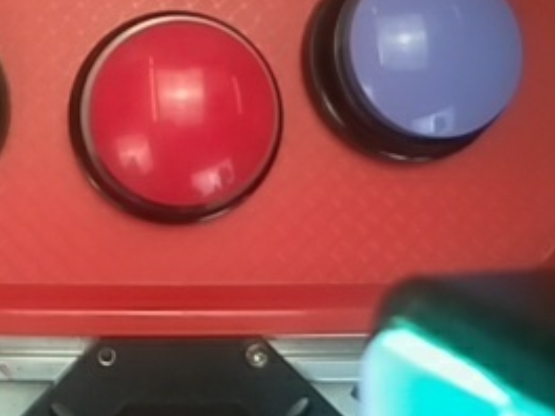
Question: Compute the norm of the vector from point (539, 22) to point (324, 393). [meters] Use a full sentence.
Answer: In the real scene, point (539, 22) and point (324, 393) are separated by 0.186 meters, point to point.

Question: Checking: how far is point (423, 3) from my camera right now in meters? Use a full sentence.
Answer: Point (423, 3) is at a depth of 0.278 meters.

Question: Where in the image can you see the red button?
Answer: (177, 114)

Question: Compute the depth of the lavender-blue button @ (423, 45) in camera coordinates. [meters] Use a full sentence.
Answer: The lavender-blue button @ (423, 45) has a depth from the camera of 0.278 meters.

